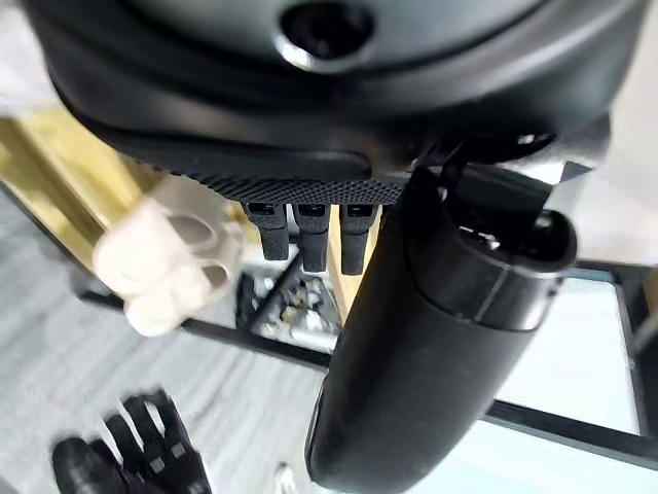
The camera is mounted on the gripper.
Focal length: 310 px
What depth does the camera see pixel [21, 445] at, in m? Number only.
0.585
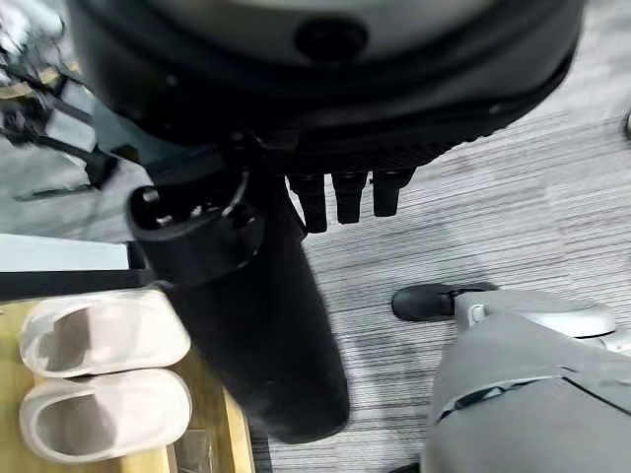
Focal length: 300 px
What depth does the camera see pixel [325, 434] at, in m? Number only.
0.086
